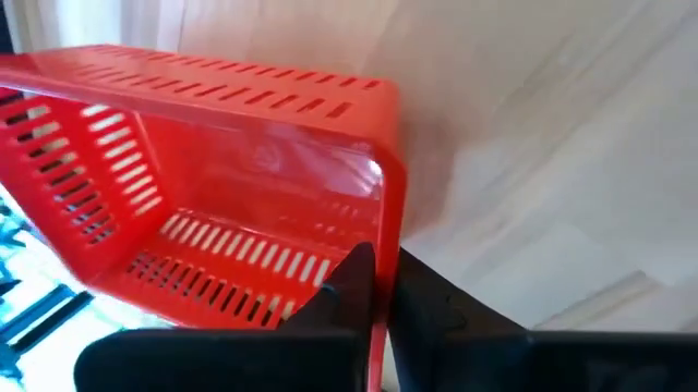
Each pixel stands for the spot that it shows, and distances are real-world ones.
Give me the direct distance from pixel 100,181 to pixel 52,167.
20 mm
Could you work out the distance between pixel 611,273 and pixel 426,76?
101 mm
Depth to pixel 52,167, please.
147 mm
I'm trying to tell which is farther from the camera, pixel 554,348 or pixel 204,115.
Pixel 204,115
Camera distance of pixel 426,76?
118 mm
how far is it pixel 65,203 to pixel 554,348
186 mm
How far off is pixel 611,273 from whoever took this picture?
131 mm
